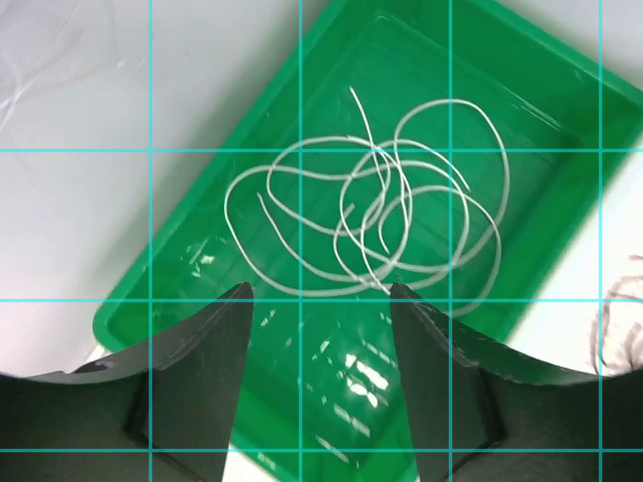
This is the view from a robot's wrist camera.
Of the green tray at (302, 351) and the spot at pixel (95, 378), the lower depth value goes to the spot at pixel (95, 378).
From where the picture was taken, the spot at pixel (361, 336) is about 13 in away.
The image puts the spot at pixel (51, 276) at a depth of 10 in.
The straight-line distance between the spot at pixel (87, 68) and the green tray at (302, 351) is 9 in.
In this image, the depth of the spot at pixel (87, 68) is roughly 7 in.
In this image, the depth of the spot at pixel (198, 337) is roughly 4 in.
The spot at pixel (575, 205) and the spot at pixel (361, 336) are 7 in apart.
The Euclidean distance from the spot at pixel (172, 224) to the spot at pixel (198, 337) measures 8 in.
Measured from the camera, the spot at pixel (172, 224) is 11 in away.
